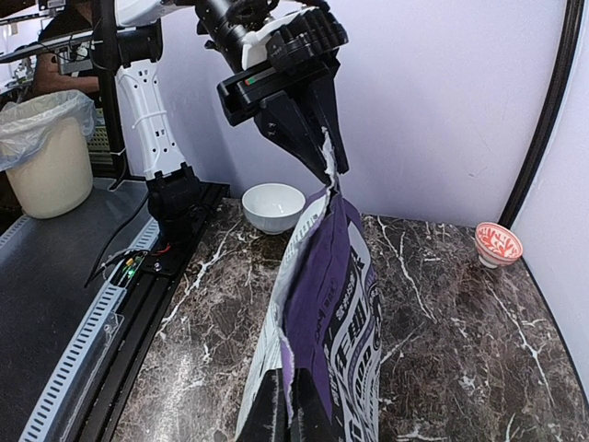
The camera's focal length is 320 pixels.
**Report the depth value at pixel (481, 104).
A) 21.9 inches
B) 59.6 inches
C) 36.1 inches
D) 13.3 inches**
A) 21.9 inches

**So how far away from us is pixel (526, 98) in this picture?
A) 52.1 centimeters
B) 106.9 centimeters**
A) 52.1 centimeters

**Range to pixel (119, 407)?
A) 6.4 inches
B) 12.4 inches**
B) 12.4 inches

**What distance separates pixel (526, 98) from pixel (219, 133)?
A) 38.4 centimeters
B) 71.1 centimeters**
B) 71.1 centimeters

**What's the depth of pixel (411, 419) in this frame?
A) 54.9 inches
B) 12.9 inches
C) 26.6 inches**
B) 12.9 inches

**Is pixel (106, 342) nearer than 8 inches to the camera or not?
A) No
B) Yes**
A) No

